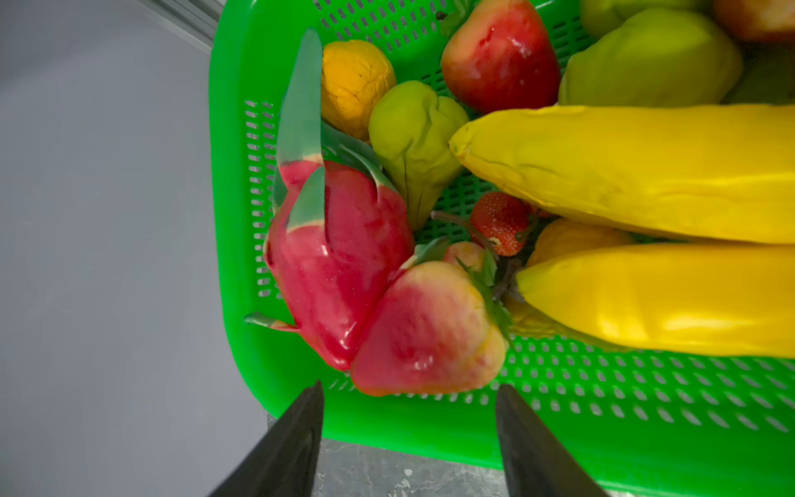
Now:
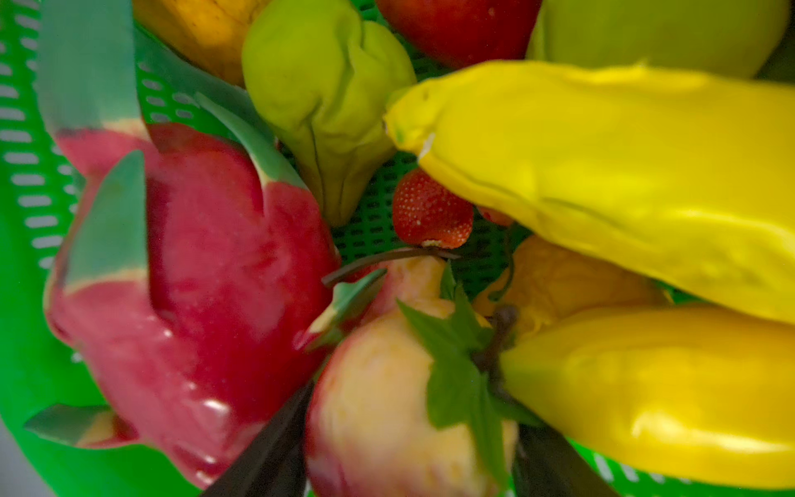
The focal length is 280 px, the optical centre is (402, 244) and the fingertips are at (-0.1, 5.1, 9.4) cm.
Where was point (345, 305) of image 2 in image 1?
[422, 254]
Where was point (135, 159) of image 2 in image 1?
[320, 171]
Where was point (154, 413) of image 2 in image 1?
[317, 304]
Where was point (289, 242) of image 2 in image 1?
[389, 220]
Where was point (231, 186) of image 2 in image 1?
[361, 186]
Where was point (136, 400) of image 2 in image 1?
[309, 296]
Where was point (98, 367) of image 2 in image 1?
[292, 276]
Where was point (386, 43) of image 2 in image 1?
[452, 107]
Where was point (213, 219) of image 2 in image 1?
[353, 202]
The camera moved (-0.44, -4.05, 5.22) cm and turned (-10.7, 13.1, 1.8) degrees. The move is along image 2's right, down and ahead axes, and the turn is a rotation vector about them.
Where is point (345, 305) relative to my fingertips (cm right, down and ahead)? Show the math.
Match in image 1: (422, 254)
Lens distortion: small
Without the rotation = (422, 254) rotated by (10.7, -13.1, -1.8) degrees = (357, 201)
Shift in y = 201 - 305 = -104 px
Pixels from centre = 201 - 244 = -43 px
Depth = (focal length × move down - pixels from centre × move ahead) / shift = (280 × (-4.05) - (-43) × 5.22) / (-104) = (-1134 - (-224.46)) / (-104) = -909.54 / (-104) = 8.7 cm
Right of the camera = (x - centre x) × depth / focal length = (345 - 402) × 8.7 / 280 = -1.8 cm
Down from the camera = (y - centre y) × depth / focal length = (305 - 244) × 8.7 / 280 = 1.9 cm
From the fingertips = (right, down, depth) - fingertips = (-1.8, 1.9, 8.7) - (-0.1, 5.1, 9.4) = (-1.7, -3.2, -0.7) cm
Between the fingers? no
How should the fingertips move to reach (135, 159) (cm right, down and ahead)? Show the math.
Match in image 1: (320, 171)
Lens distortion: small
Without the rotation = (320, 171) rotated by (10.7, -13.1, -1.8) degrees = (231, 104)
Shift in x = 231 - 135 = 96 px
Pixels from centre = 231 - 402 = -171 px
Depth = (focal length × move right - pixels from centre × move ahead) / shift = (280 × (-0.44) - (-171) × 5.22) / 96 = (-123.2 - (-892.62)) / 96 = 769.42 / 96 = 8.0 cm
Right of the camera = (x - centre x) × depth / focal length = (135 - 402) × 8.0 / 280 = -7.6 cm
Down from the camera = (y - centre y) × depth / focal length = (159 - 244) × 8.0 / 280 = -2.4 cm
From the fingertips = (right, down, depth) - fingertips = (-7.6, -2.4, 8.0) - (-0.1, 5.1, 9.4) = (-7.5, -7.5, -1.4) cm
Between the fingers? no
